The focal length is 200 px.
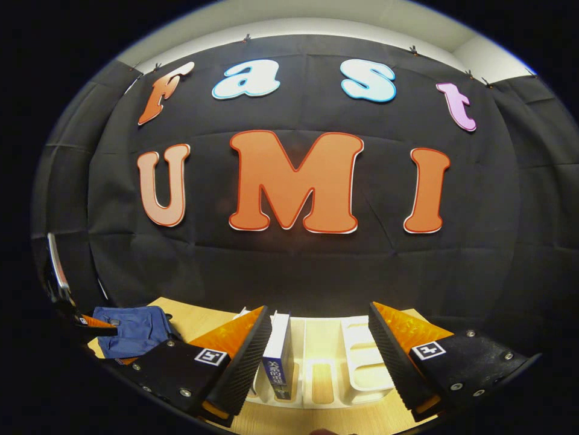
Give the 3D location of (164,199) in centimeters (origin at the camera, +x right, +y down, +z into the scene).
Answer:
(-43.9, -7.2, 57.8)

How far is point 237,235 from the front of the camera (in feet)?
1.86

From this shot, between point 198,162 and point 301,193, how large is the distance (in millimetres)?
346

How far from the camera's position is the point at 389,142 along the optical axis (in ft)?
1.60

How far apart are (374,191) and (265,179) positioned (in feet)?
1.01

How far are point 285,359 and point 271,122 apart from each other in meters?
0.65

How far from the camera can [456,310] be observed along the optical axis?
1.833 feet

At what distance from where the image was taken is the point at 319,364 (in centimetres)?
36.3

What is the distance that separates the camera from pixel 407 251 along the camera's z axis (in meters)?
0.53

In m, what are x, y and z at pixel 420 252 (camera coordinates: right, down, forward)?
(0.431, 0.133, 0.531)

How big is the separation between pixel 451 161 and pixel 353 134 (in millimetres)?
376

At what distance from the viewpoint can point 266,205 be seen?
536mm

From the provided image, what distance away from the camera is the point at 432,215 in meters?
0.50

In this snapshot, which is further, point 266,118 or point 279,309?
point 279,309

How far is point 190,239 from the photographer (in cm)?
60.3

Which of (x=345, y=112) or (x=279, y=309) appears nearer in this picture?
(x=345, y=112)

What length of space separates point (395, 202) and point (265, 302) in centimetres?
57.0

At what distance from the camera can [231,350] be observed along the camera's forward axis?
3.19 inches

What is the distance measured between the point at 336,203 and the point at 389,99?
0.46m

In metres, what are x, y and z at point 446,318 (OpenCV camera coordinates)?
(0.706, 0.531, 0.562)
